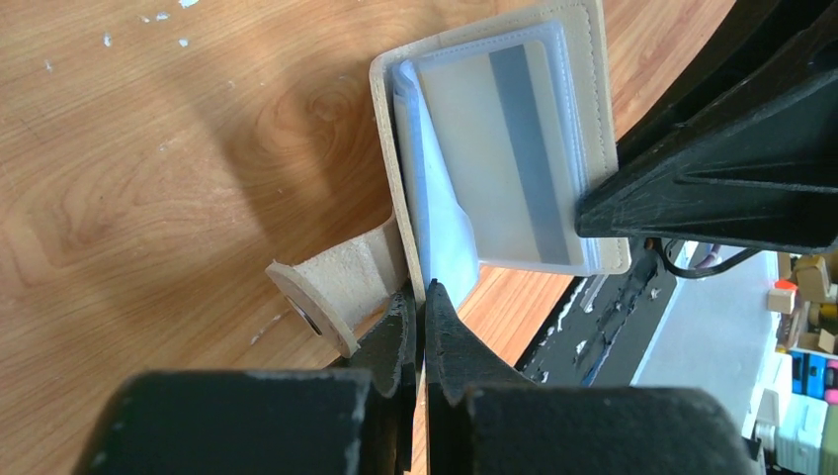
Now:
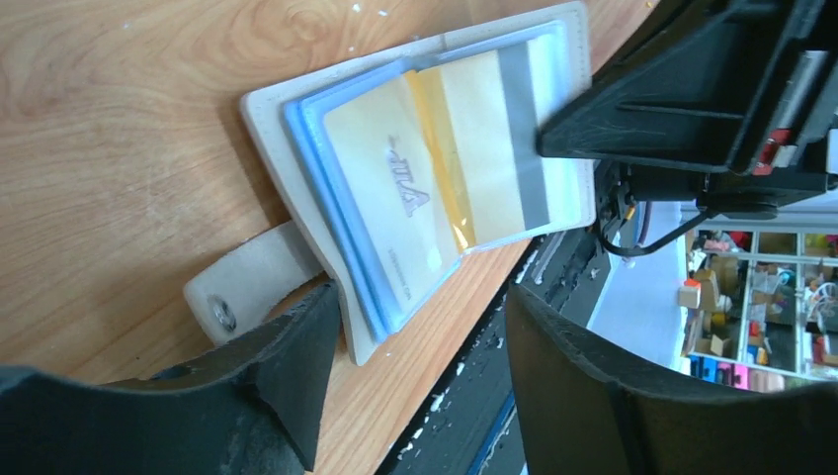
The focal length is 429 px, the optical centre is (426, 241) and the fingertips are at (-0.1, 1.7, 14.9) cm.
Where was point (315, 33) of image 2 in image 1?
[337, 112]
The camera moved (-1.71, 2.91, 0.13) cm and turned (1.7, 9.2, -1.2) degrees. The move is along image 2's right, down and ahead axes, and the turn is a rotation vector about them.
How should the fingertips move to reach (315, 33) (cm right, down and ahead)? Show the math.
In image 1: (337, 112)
Lens distortion: small
Corrected for the turn = (337, 112) rotated by (-1.7, -9.2, 1.2) degrees = (266, 117)
Disparity in y = 117 - 33 = 84 px
Pixels from centre = 117 - 241 = -124 px
Depth = (focal length × move down - pixels from centre × move ahead) / disparity = (429 × 2.91 - (-124) × 0.13) / 84 = (1248.39 - (-16.12)) / 84 = 1264.51 / 84 = 15.1 cm
Right of the camera = (x - centre x) × depth / focal length = (315 - 426) × 15.1 / 429 = -3.9 cm
Down from the camera = (y - centre y) × depth / focal length = (33 - 241) × 15.1 / 429 = -7.3 cm
Offset = (right, down, depth) - fingertips = (-3.9, -7.3, 15.1) - (-0.1, 1.7, 14.9) = (-3.8, -9.0, 0.2) cm
Between the fingers? no
